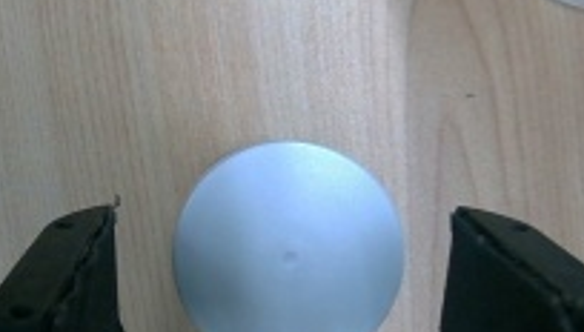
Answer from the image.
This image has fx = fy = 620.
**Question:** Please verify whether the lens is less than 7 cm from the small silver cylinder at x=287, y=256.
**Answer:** no

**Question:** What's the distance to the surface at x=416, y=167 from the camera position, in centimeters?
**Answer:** Roughly 16.2 cm.

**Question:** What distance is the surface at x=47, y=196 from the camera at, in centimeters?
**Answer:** Somewhere near 15.1 cm.

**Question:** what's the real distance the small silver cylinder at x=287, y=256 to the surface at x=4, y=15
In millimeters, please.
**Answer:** Somewhere around 91 mm.

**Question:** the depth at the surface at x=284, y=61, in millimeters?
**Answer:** Approximately 158 mm.

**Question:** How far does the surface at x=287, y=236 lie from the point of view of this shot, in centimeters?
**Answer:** Roughly 14.3 cm.

